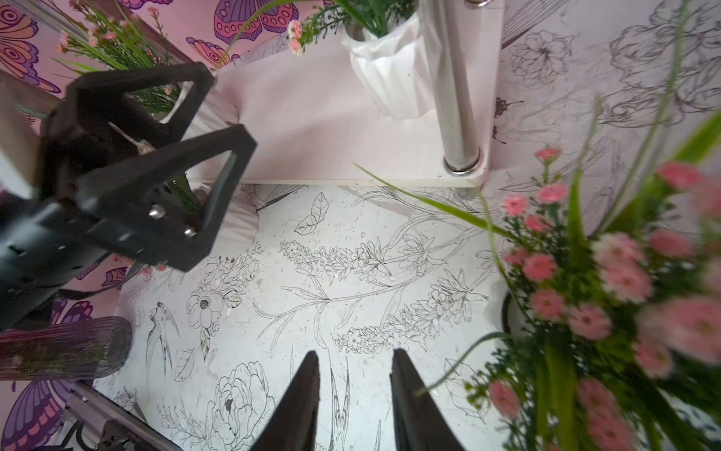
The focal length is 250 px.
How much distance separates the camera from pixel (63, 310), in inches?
Somewhere near 22.4 in.
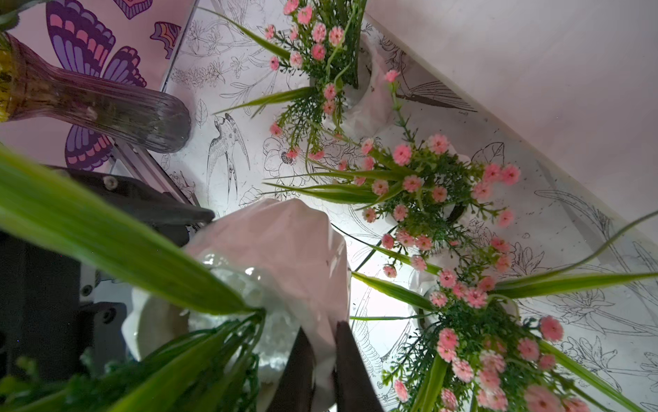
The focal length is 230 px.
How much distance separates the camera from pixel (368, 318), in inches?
Somewhere near 12.5 in.
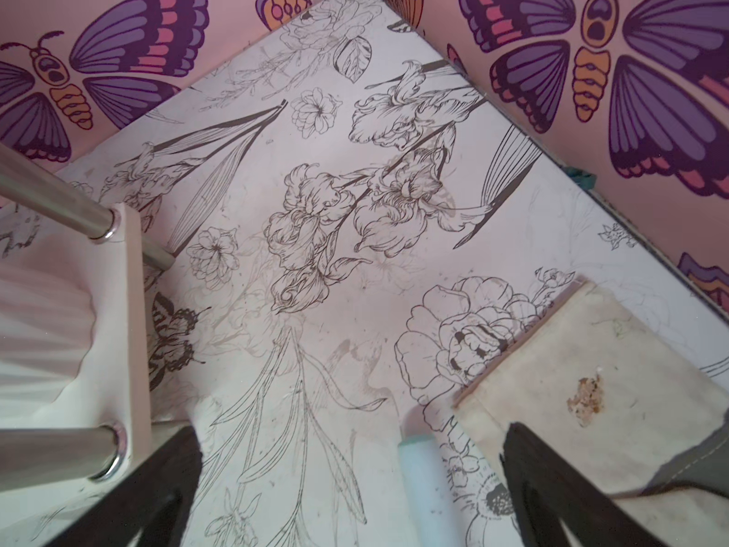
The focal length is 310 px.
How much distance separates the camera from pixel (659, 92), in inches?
Somewhere near 7.9 in.
